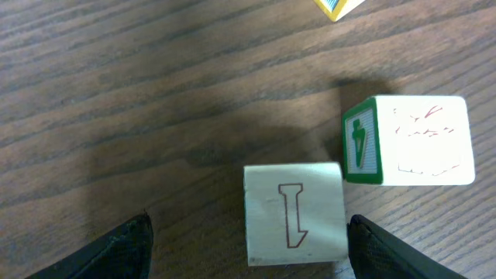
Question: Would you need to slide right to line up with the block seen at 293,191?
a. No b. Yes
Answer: b. Yes

